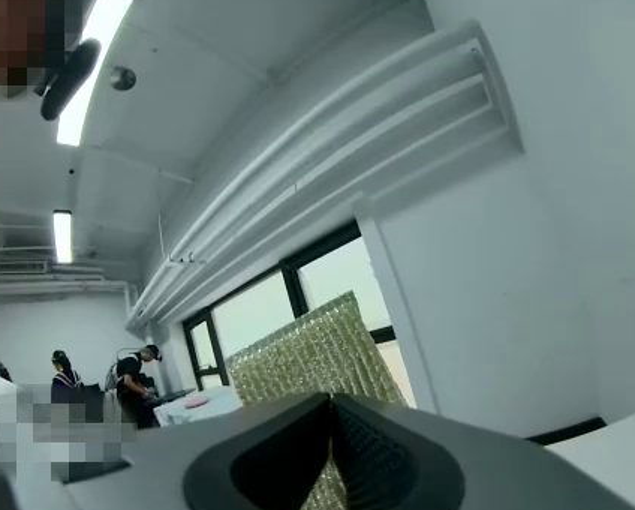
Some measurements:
Is point <343, 390> more than 0.2 m from where the picture was taken? Return a boolean.
False

How far are point <261, 281> and point <436, 227> from each other, in m? Reply in plain English.
Just about 1.77 m.

Tell me the distance between point <423, 134> and point <289, 203>. (Unit: m) Reply in plain English.
Around 1.00 m, point to point.

Is the camera more than 0.74 m away from point <378, 267>? Return a boolean.
True

how far away is point <261, 281> from the camera in this shot
(Unit: m) Reply in plain English.
The depth is 2.33 m.

Estimate the distance that separates point <378, 267> and point <295, 201>. (Unit: m) Reply in plain English.
Somewhere around 0.78 m.

Where along the depth axis is point <289, 203>, counting from the camera, in m? Reply in plain English.
1.66 m, roughly.

